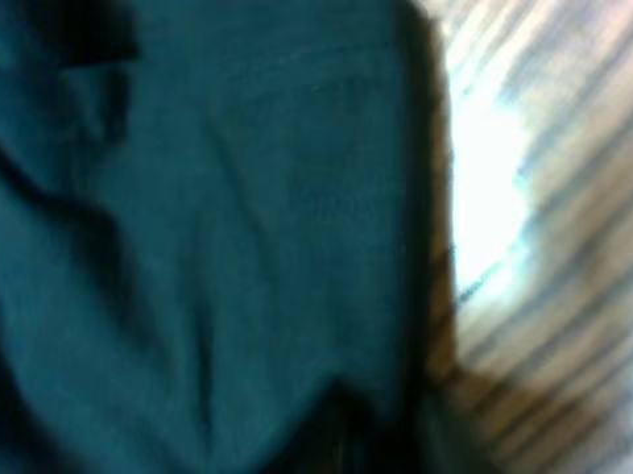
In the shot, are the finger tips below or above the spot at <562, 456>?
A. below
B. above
B. above

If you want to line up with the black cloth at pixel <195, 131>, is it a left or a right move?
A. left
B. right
A. left

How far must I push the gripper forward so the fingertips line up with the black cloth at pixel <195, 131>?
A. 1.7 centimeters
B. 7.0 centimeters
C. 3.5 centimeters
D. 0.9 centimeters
C. 3.5 centimeters

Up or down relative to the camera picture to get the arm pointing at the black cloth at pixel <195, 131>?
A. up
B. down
A. up

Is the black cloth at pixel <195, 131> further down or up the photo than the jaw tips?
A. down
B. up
B. up

